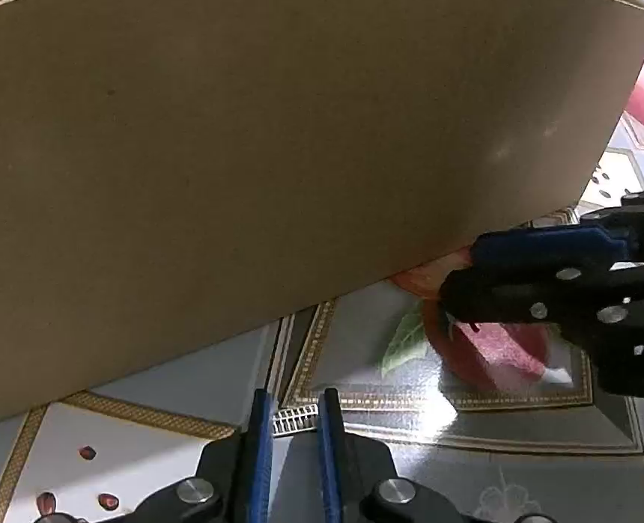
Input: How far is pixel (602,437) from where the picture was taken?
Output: About 12.8 centimeters.
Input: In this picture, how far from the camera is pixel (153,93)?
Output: Close to 7.4 centimeters.
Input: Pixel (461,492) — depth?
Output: Approximately 11.5 centimeters.
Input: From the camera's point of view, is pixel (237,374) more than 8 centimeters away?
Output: yes
